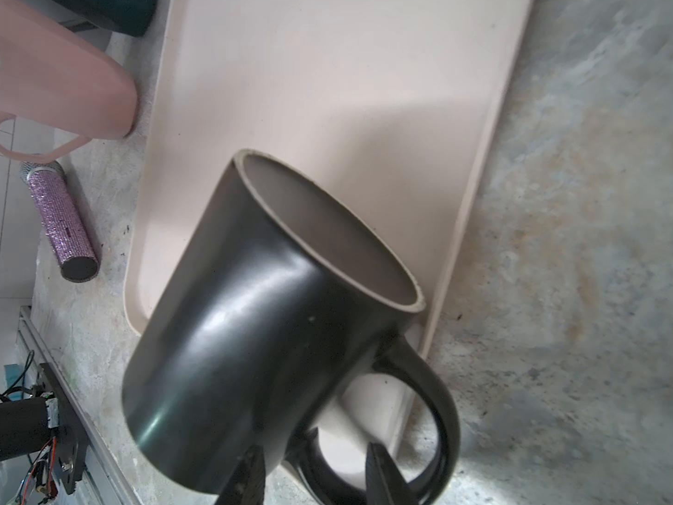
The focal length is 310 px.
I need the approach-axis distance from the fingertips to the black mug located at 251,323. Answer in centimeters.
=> The approach depth from the fingertips to the black mug located at 251,323 is about 0.9 cm.
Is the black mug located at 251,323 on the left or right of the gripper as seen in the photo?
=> To center on the black mug located at 251,323, the arm must translate left.
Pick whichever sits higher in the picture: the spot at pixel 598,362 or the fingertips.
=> The spot at pixel 598,362 is higher in the picture.
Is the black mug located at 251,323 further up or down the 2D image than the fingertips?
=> In the 2D image, the black mug located at 251,323 appears further up.
